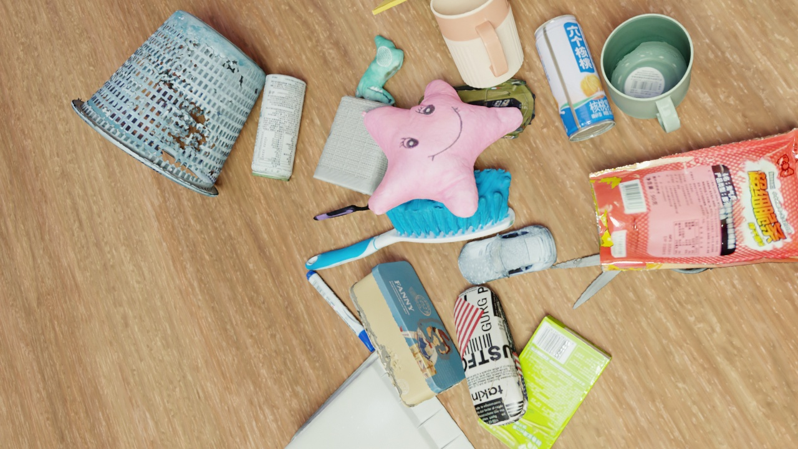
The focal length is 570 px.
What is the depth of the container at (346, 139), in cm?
74.4
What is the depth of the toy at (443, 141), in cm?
65.1
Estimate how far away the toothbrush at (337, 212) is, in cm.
74.7
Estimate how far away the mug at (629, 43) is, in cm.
58.9
